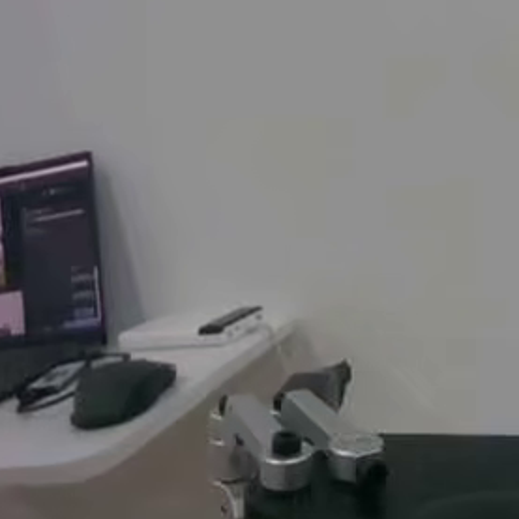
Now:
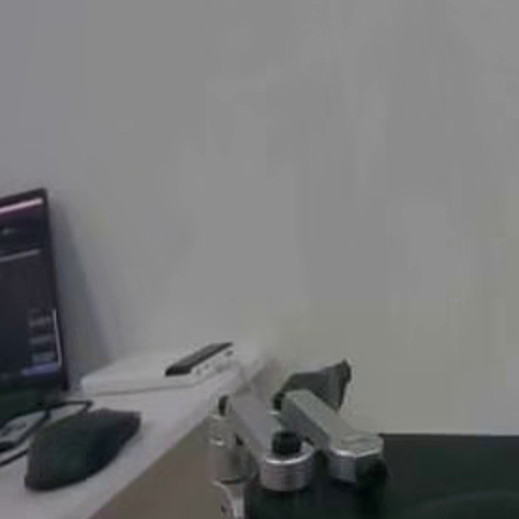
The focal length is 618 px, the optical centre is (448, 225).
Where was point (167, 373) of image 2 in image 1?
[200, 332]
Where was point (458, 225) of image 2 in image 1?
[485, 203]
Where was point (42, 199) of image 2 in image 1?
[87, 162]
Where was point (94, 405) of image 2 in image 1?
[132, 357]
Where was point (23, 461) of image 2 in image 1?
[69, 402]
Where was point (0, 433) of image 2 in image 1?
[45, 378]
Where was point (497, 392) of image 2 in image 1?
[516, 368]
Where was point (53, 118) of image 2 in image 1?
[100, 84]
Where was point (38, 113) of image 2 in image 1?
[86, 78]
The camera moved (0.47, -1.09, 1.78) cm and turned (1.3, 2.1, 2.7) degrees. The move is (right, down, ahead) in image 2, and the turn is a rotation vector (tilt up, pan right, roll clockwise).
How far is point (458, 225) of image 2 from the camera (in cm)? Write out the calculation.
Match in image 1: (485, 203)
Lens distortion: small
Without the rotation = (485, 203) rotated by (-1.3, -2.1, -2.7) degrees = (462, 216)
Shift in y = 216 - 225 = -9 px, too small to triangulate
Depth by eye ≈ 69.6 cm
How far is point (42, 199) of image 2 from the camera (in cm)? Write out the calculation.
Match in image 1: (87, 162)
Lens distortion: too large to triangulate
Depth by eye ≈ 77.1 cm
